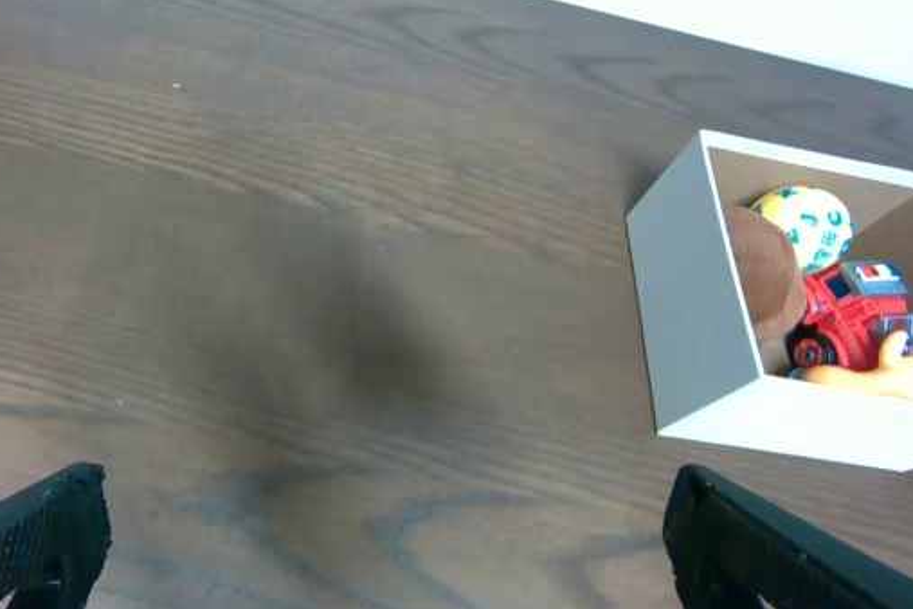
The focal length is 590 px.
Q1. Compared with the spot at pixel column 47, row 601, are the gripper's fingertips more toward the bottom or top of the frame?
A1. Top

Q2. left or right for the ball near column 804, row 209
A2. Right

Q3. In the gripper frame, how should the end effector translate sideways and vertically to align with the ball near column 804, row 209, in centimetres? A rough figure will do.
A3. 29 centimeters to the right; 5 centimeters down

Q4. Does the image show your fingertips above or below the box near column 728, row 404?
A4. Below

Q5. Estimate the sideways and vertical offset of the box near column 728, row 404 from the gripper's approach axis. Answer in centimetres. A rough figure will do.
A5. 20 centimeters to the right; 14 centimeters down

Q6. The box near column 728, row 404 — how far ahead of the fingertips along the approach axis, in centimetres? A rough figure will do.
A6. 21 centimeters

